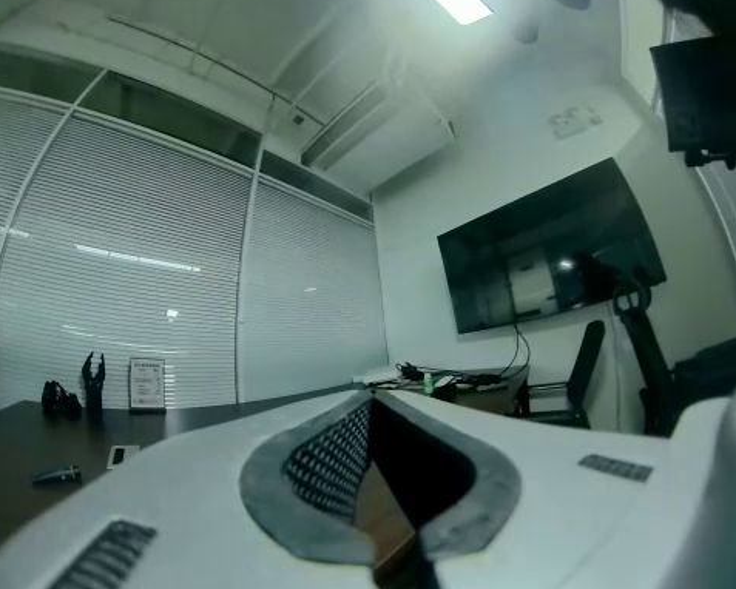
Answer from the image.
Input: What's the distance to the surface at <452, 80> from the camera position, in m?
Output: 1.600 m
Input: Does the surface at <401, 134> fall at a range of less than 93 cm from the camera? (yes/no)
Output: no
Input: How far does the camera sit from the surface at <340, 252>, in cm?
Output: 195.6 cm
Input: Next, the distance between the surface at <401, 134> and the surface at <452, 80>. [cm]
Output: 87.8 cm
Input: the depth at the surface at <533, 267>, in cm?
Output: 118.3 cm
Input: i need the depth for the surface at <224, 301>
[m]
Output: 1.196 m
